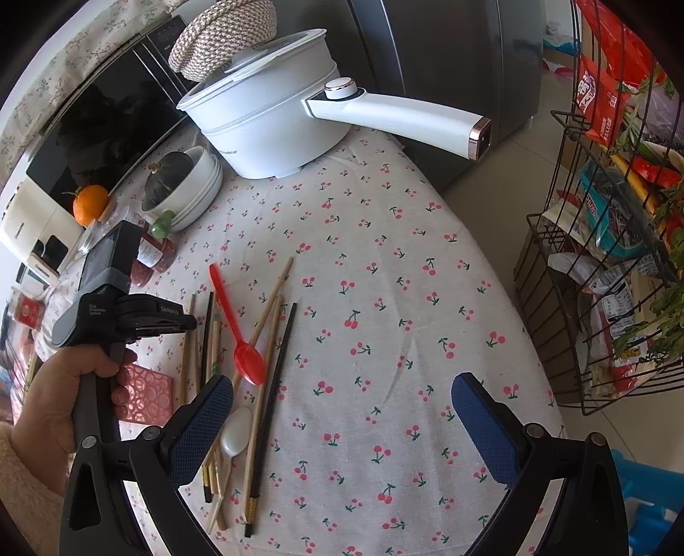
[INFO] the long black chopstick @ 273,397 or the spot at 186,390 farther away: the spot at 186,390
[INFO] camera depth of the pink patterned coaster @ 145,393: 8.7 inches
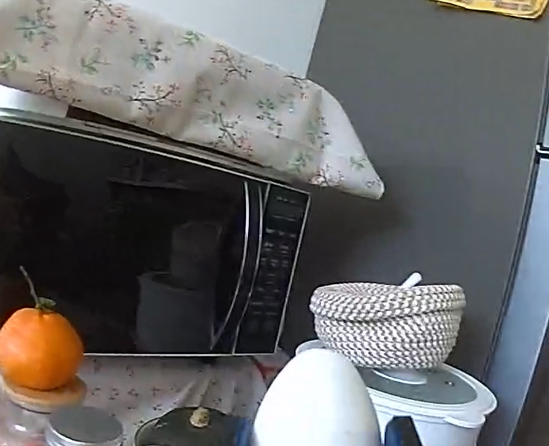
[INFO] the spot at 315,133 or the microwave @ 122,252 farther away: the spot at 315,133
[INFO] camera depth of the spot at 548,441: 28.3 inches
